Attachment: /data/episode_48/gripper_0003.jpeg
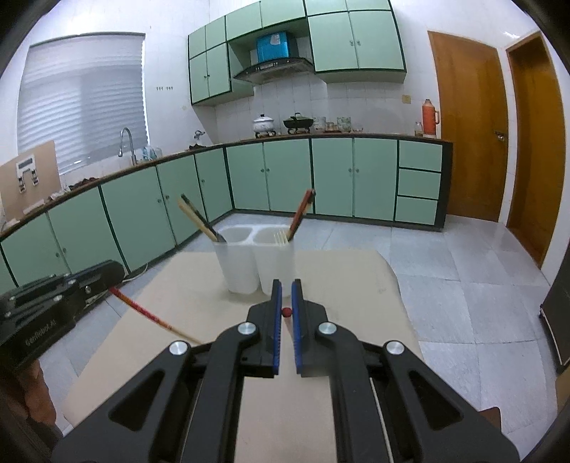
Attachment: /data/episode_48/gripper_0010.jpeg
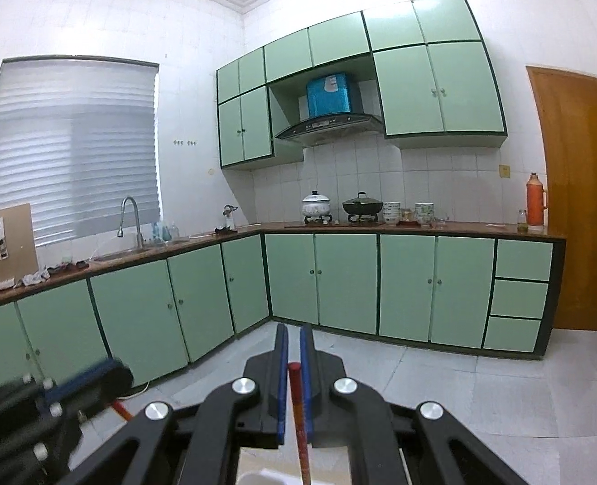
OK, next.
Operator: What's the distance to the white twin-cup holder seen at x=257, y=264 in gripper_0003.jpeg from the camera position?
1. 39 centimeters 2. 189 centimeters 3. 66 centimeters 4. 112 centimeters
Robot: 1
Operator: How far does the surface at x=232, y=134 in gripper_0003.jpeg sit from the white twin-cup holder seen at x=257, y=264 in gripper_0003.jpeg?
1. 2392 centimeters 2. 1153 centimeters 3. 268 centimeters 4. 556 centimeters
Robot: 3
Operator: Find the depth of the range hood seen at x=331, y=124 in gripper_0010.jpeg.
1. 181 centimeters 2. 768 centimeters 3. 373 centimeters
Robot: 1
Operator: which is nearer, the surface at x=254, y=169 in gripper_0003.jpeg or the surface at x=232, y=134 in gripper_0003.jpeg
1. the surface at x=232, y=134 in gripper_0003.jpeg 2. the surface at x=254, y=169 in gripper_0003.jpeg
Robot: 2
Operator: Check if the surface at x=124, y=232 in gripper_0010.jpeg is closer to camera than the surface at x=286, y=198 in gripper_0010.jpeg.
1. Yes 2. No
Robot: 1
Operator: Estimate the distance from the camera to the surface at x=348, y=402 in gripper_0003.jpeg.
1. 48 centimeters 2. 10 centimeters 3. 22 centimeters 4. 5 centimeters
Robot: 4
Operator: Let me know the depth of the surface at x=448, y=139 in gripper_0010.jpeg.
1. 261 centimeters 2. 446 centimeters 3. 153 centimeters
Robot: 3
